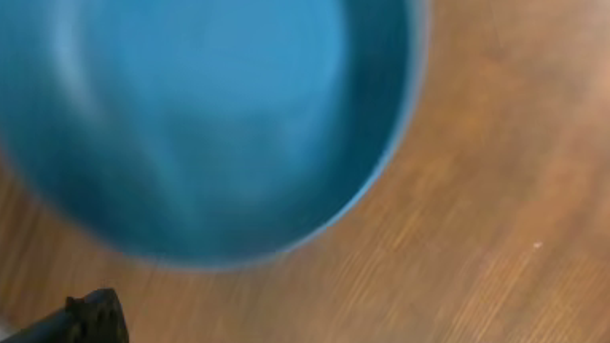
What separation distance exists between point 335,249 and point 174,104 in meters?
0.112

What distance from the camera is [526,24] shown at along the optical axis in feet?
0.708

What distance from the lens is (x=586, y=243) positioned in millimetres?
233

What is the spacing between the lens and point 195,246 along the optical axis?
10.70 inches

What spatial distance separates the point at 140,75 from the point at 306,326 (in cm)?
15.8

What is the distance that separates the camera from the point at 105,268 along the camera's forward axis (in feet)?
1.040

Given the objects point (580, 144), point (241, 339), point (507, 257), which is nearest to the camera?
point (580, 144)

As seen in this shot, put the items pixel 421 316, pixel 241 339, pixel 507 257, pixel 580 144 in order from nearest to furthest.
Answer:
pixel 580 144 → pixel 507 257 → pixel 421 316 → pixel 241 339

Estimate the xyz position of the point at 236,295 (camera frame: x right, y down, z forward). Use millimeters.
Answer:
(-36, 67, 296)

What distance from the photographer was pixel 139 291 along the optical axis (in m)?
0.314

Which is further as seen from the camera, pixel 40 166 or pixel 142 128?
pixel 142 128

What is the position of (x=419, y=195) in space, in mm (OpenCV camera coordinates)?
(57, 12, 251)

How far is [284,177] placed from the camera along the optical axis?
0.268 meters

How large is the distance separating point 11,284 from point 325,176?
0.698ft

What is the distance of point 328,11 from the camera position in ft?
0.788

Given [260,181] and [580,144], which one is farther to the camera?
[260,181]

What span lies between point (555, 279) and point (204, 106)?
19.5 cm

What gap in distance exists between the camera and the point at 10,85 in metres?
0.251

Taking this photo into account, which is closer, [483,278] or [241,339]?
[483,278]

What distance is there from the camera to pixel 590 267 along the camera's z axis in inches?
9.28

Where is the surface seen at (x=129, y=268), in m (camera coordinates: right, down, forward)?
(-0.097, 0.054, 0.312)

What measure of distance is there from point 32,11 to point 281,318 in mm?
195

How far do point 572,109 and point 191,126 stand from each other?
18.7cm
